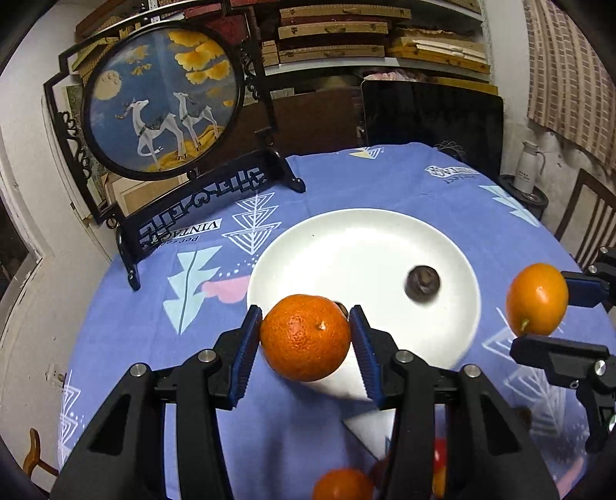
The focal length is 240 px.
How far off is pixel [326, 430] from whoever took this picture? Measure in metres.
0.163
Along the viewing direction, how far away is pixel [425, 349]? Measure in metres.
0.197
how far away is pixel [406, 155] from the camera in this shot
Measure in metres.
0.542
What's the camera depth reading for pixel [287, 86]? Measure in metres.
0.976
